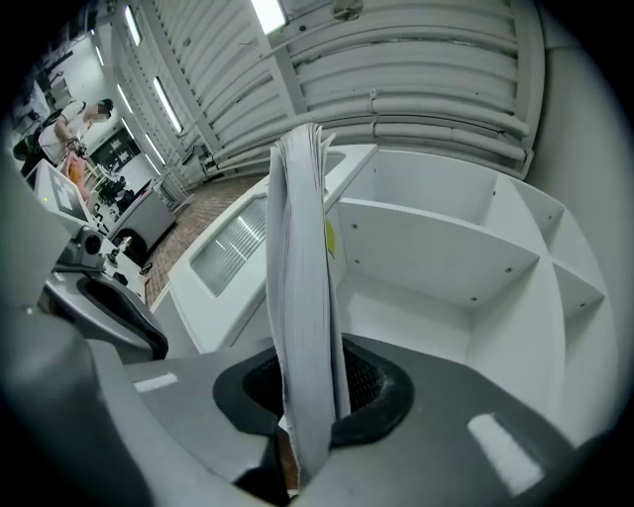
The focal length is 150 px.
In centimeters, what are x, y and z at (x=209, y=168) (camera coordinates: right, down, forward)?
(-196.2, -158.6, 217.2)

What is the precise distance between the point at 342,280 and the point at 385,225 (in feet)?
0.739

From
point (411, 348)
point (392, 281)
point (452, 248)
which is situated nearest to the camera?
point (452, 248)

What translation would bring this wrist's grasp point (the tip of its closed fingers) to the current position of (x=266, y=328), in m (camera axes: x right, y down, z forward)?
(-0.065, 0.052, 0.092)

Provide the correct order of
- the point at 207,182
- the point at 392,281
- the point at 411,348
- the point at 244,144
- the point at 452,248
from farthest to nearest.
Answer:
the point at 207,182 > the point at 244,144 > the point at 392,281 > the point at 411,348 > the point at 452,248

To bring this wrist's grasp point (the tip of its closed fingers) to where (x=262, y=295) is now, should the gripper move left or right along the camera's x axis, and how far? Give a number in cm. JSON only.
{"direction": "left", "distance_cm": 6.4}

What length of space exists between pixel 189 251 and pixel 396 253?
483mm

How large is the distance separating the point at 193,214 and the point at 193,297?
2.058 metres

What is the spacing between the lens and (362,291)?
1.339 ft

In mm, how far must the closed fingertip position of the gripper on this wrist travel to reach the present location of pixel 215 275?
209

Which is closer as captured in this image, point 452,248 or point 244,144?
point 452,248

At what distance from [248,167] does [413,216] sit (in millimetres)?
2312

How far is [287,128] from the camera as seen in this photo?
107.2 cm

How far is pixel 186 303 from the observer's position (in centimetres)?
20.0

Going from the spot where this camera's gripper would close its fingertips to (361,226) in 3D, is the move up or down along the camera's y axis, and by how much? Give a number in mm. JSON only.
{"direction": "up", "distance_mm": 113}

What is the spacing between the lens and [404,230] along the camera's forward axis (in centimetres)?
24.8

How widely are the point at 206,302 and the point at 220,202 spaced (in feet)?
5.543

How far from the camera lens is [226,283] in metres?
0.208

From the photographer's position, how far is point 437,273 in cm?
27.5

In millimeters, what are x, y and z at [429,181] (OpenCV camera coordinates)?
(361, -238, 389)

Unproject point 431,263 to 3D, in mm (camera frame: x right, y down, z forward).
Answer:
(236, 17, 267)

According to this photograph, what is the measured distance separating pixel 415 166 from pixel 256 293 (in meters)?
0.548

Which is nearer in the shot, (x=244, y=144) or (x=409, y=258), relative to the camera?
(x=409, y=258)

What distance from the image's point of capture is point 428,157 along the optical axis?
0.343m

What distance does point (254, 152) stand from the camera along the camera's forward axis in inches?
57.18

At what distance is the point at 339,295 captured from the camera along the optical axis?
41.7 centimetres
